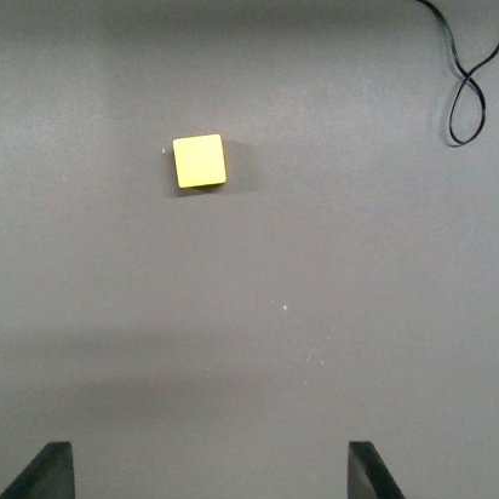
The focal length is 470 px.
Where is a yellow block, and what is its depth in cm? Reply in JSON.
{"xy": [200, 166], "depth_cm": 50.0}
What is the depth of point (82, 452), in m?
0.623
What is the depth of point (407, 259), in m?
0.565
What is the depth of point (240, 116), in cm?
53.2
